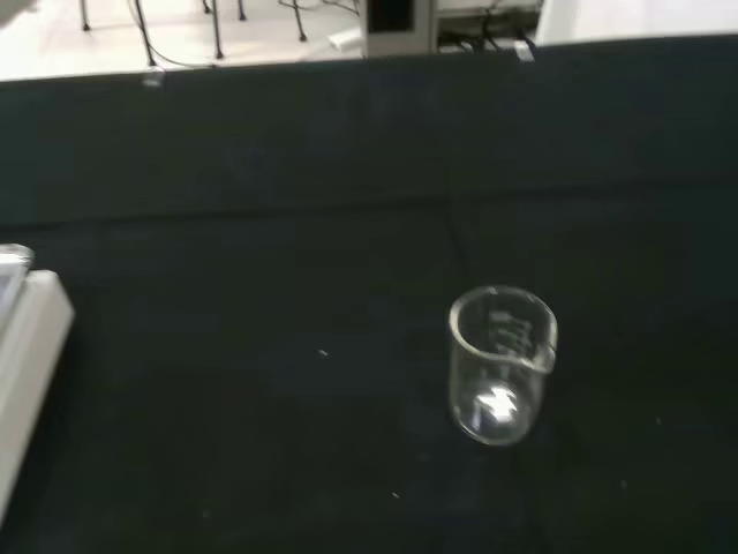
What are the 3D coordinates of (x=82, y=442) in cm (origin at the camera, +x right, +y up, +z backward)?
(-20.9, -11.9, -51.3)

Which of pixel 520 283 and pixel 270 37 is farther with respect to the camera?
pixel 270 37

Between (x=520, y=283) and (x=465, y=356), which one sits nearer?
(x=465, y=356)

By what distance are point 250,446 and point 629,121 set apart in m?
0.58

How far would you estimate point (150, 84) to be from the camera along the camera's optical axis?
91.6 centimetres

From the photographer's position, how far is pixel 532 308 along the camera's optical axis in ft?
1.57

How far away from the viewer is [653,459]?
0.49 meters

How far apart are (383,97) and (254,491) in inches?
21.63

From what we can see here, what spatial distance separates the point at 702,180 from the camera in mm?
726

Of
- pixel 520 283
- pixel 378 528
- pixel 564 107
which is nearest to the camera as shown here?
pixel 378 528

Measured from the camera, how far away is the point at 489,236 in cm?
67.3

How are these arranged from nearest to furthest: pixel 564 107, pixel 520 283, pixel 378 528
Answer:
pixel 378 528 → pixel 520 283 → pixel 564 107

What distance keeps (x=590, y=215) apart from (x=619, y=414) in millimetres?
239

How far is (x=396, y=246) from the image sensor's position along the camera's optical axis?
2.183 ft

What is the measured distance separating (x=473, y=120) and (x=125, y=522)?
573 millimetres

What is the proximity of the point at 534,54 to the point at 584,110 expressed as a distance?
0.15 metres

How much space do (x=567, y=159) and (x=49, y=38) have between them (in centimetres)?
285.0

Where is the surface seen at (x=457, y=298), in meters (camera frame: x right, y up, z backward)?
(0.074, -0.018, -0.611)

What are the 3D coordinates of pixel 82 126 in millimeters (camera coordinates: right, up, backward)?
(-344, 180, -843)

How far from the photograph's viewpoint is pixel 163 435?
51.5cm

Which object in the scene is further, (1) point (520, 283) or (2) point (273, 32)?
(2) point (273, 32)

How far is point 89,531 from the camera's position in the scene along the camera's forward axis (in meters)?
0.46

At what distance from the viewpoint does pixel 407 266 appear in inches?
25.36
